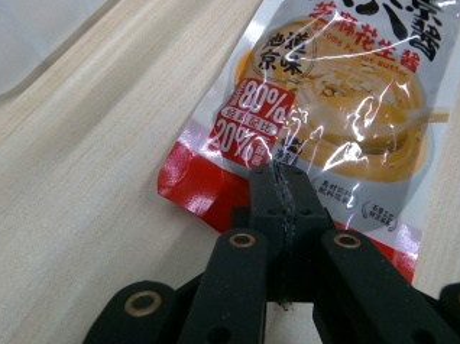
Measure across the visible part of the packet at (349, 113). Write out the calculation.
True size ~ 8.9 cm
Opposite edges: (219, 77), (442, 139)
Apparent size = sqrt((442 - 219)**2 + (139 - 77)**2) = 231 px
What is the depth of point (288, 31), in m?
0.12
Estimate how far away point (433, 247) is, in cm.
11.7
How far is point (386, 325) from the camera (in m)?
0.04
